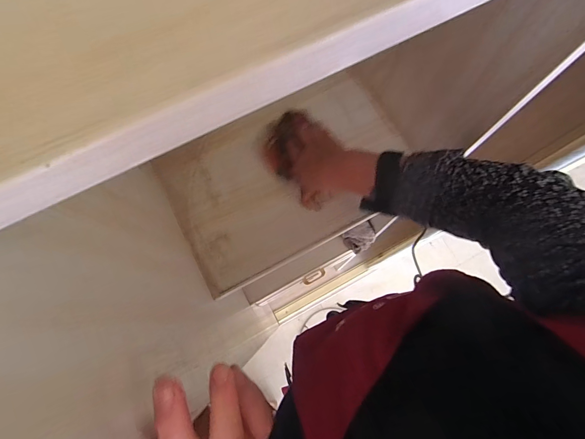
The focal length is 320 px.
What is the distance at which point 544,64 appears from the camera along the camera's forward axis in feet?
0.955

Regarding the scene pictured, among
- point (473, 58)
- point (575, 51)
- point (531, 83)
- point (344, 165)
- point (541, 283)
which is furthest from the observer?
point (344, 165)

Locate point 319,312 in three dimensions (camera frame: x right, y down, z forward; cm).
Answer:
(14.5, 49.8, 174.1)

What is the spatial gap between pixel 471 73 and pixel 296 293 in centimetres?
151.3

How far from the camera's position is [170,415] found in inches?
6.23

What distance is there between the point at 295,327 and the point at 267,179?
138.9 cm

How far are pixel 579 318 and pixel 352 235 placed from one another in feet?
2.389

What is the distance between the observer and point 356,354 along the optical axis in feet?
0.866

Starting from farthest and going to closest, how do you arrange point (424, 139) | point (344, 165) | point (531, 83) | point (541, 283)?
1. point (424, 139)
2. point (344, 165)
3. point (531, 83)
4. point (541, 283)

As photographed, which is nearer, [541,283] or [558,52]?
[541,283]

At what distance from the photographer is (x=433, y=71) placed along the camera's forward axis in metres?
0.424

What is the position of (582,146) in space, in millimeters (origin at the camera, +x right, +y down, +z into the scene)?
(404, -102, 451)

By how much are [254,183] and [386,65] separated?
28.0cm

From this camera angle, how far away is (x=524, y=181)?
1.003ft

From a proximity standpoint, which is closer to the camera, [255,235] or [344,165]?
[344,165]

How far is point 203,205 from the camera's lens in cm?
52.4

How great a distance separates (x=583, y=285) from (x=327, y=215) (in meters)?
0.352

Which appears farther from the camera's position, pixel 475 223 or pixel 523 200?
pixel 475 223

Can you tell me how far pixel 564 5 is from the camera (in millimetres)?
259

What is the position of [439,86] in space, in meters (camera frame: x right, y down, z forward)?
(0.192, -0.174, 0.424)

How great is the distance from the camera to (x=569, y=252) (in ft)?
0.737

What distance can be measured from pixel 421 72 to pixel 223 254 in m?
0.385

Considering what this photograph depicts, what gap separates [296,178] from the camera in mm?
527
